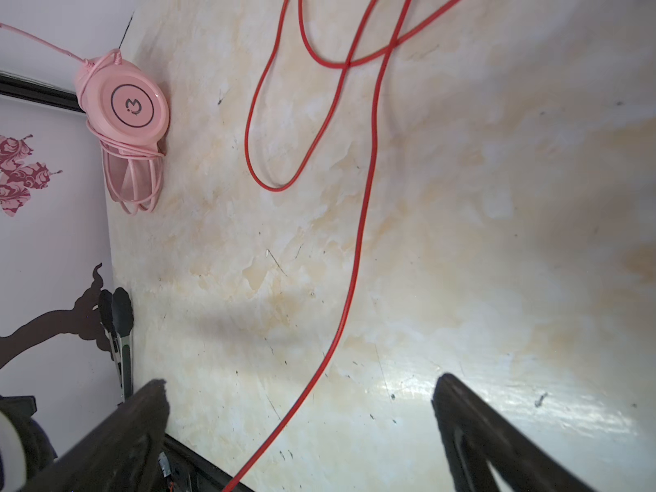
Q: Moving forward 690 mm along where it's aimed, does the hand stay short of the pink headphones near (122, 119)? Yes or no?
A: no
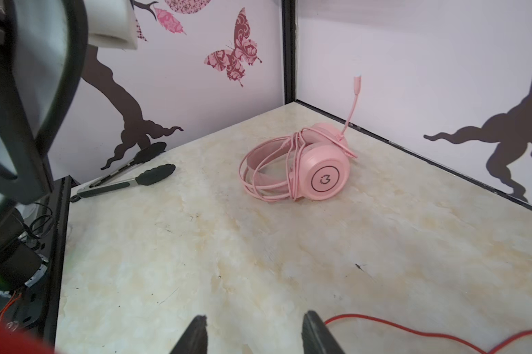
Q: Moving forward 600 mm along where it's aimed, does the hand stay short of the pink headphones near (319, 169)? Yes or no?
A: no
